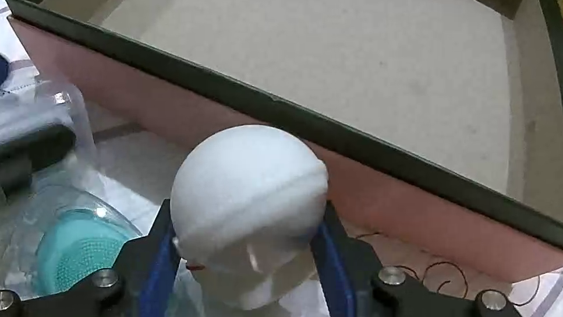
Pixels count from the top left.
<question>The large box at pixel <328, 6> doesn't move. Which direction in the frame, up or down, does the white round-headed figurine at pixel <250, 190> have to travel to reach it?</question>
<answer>Up.</answer>
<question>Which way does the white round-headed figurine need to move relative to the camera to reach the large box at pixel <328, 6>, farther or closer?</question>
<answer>Farther.</answer>
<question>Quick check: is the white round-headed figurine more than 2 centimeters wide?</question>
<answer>Yes.</answer>
